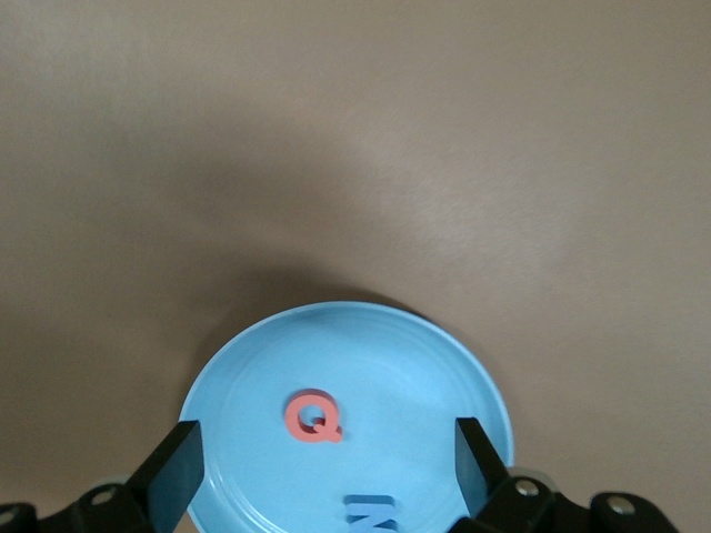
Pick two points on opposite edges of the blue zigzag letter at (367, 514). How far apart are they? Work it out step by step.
Real size ≈ 3.2 cm
Opposite edges: (347, 514), (397, 514)
Size in pixels = 397 - 347 = 50 px
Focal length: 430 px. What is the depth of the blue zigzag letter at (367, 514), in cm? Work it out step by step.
Depth = focal length * real size / size in pixels = 430 * 3.2 / 50 = 27.5 cm
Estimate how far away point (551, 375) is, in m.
0.266
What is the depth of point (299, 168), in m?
0.244
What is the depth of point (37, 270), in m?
0.253
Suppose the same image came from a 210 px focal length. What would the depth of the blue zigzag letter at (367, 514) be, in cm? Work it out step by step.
Depth = focal length * real size / size in pixels = 210 * 3.2 / 50 = 13.4 cm
